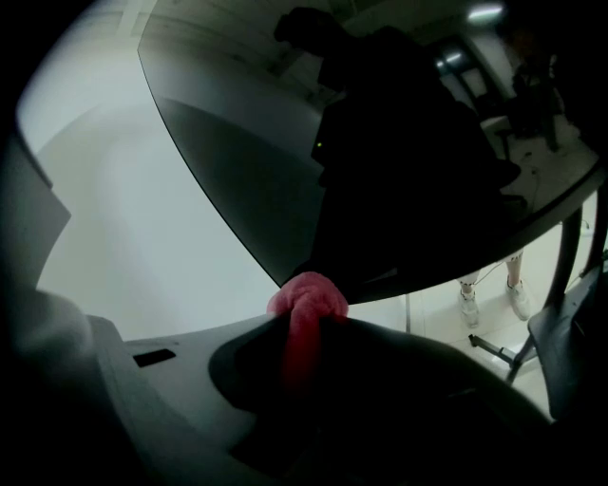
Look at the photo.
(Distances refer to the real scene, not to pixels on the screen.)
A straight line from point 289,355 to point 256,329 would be 1 inch long.
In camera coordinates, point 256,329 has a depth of 3 inches.
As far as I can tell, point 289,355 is 3 inches from the camera.
